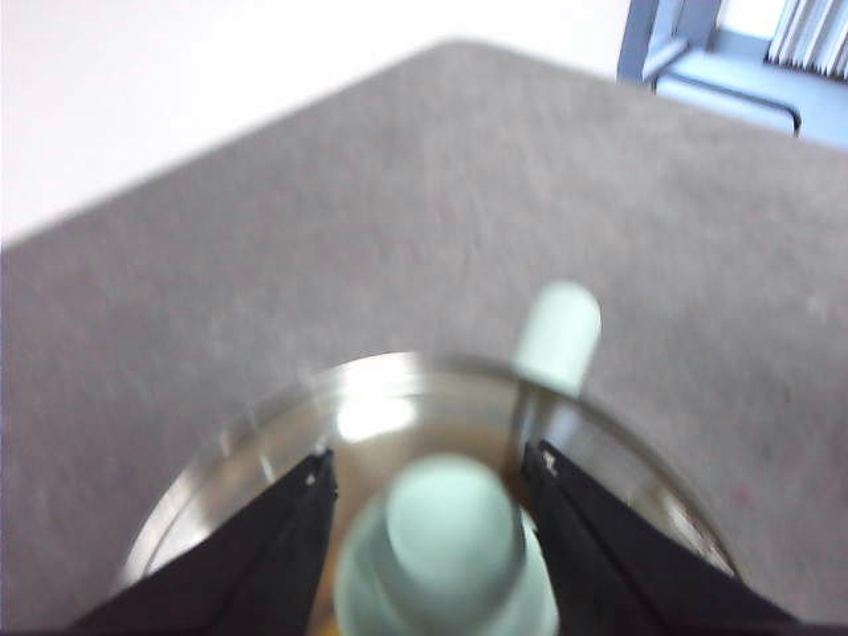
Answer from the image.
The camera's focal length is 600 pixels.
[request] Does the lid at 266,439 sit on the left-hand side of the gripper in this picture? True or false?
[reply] true
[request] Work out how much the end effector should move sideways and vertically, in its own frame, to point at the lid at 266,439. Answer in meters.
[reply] left: 0.052 meters; down: 0.028 meters
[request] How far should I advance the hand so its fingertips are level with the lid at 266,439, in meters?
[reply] 0.055 meters
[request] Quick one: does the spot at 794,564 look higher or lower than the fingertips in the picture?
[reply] lower
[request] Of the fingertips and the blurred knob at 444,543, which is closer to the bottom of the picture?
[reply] the blurred knob at 444,543
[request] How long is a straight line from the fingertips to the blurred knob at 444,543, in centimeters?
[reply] 1.5 centimeters
